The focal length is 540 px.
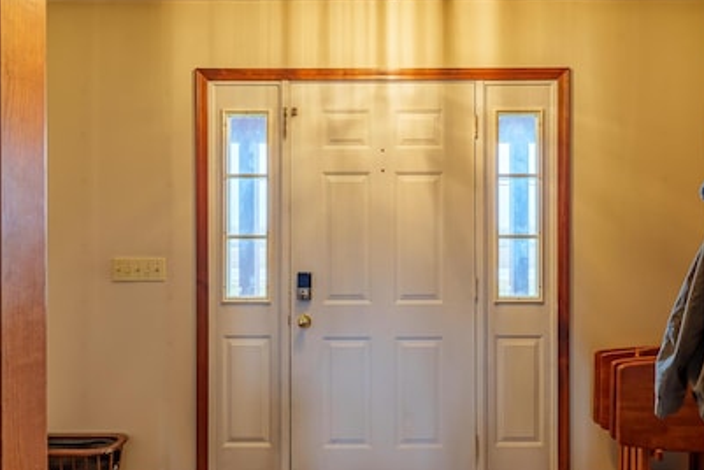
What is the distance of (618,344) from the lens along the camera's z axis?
102 inches

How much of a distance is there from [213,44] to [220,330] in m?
1.42

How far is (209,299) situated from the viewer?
272 cm

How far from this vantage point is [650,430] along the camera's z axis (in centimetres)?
222

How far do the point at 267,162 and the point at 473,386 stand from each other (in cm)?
152

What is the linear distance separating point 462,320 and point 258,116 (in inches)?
56.6

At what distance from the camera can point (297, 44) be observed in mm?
2709

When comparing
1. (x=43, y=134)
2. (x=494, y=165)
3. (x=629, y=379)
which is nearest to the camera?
(x=43, y=134)

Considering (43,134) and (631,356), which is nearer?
(43,134)

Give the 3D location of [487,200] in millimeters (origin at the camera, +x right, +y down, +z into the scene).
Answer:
(676, -170, 2643)

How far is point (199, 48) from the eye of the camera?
275 cm

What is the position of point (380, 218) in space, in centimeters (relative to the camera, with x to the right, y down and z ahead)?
(15, -8, 268)

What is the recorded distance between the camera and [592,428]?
8.51 feet

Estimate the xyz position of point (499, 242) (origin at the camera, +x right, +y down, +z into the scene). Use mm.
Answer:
(741, 40, 2652)

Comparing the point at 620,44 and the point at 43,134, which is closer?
the point at 43,134

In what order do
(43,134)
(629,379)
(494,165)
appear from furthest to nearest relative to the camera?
(494,165) → (629,379) → (43,134)

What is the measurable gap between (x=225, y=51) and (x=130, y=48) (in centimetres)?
47

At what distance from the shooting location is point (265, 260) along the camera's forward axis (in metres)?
2.73

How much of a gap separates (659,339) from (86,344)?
2850mm

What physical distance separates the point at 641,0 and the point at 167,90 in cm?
239

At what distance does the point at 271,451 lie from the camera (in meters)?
2.71

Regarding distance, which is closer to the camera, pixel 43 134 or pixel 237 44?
pixel 43 134

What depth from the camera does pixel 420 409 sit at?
2.67 metres
